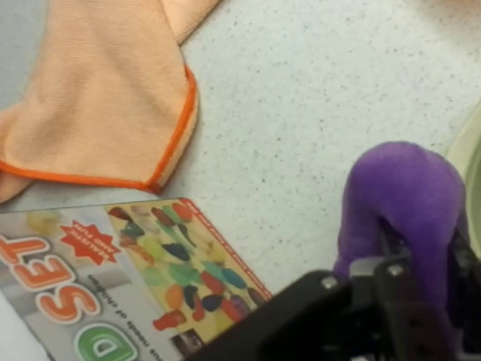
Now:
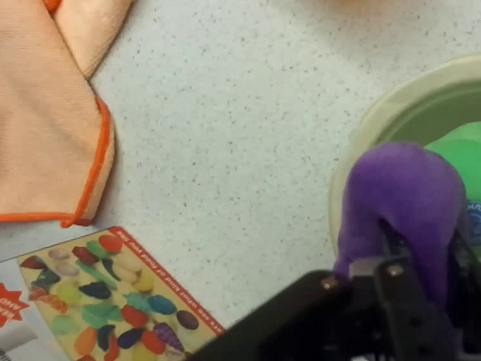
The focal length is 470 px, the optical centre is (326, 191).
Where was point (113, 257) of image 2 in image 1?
[186, 224]
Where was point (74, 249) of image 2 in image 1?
[152, 209]
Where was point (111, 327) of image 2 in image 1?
[195, 289]
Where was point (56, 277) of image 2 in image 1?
[141, 231]
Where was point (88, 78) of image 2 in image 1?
[180, 45]
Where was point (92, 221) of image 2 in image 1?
[160, 189]
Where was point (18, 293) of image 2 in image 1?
[110, 237]
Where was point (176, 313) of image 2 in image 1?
[247, 289]
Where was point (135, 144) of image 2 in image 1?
[218, 115]
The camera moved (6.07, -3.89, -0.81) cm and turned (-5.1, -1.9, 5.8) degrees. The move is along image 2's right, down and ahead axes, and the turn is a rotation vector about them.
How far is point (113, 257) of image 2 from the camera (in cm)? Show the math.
Same point in image 1: (186, 224)
Lens distortion: small
Corrected for the turn = (186, 224) rotated by (5.1, 1.9, -5.8) degrees = (205, 195)
Disparity in x = 205 − 113 = 92 px
Pixels from centre = 205 − 326 = -121 px
Depth = (focal length × move right − pixels from centre × move ahead) / disparity = (470 × 6.07 − (-121) × (-0.81)) / 92 = (2852.9 − 98.01) / 92 = 2754.89 / 92 = 29.9 cm
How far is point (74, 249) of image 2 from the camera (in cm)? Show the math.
Same point in image 1: (152, 209)
Lens distortion: small
Corrected for the turn = (152, 209) rotated by (5.1, 1.9, -5.8) degrees = (170, 184)
Disparity in x = 170 − 74 = 96 px
Pixels from centre = 170 − 326 = -156 px
Depth = (focal length × move right − pixels from centre × move ahead) / disparity = (470 × 6.07 − (-156) × (-0.81)) / 96 = (2852.9 − 126.36) / 96 = 2726.54 / 96 = 28.4 cm
